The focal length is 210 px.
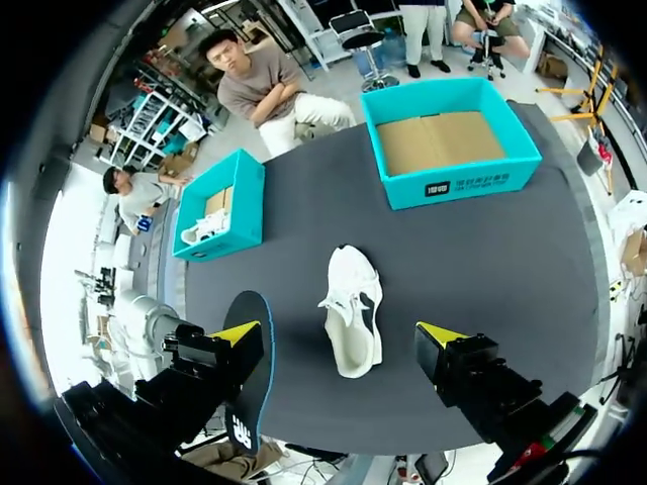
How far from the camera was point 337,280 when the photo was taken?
0.447 meters

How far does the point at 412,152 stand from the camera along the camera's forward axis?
50.9 centimetres

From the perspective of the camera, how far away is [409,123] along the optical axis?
530mm

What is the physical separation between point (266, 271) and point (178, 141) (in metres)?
3.817

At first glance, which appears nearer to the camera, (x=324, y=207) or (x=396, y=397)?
(x=396, y=397)

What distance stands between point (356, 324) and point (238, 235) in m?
0.396

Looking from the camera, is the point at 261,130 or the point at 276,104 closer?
the point at 276,104

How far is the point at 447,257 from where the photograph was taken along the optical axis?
17.05 inches

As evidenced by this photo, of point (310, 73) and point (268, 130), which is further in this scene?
point (310, 73)

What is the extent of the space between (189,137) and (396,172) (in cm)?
366.7

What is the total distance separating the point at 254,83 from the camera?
833 millimetres

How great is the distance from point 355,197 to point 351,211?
0.134ft

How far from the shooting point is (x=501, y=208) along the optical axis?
0.400 m

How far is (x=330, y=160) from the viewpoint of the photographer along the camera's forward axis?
0.606 metres

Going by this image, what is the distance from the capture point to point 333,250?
537 mm

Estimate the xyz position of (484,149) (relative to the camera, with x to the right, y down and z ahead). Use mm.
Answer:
(398, -274, 436)

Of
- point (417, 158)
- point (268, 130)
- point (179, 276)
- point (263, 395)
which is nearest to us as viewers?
point (263, 395)

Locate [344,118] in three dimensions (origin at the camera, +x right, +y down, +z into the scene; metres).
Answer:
(0.029, -0.804, 1.140)

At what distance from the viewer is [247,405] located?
0.197 metres

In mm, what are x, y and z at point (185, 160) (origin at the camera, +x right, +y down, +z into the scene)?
(-2454, -1413, 2516)

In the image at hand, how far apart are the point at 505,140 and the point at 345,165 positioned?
1.555 ft

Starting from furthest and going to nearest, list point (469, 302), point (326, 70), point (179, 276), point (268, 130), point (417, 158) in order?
point (326, 70) > point (268, 130) > point (179, 276) > point (417, 158) > point (469, 302)

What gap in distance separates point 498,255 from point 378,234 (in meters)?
0.298
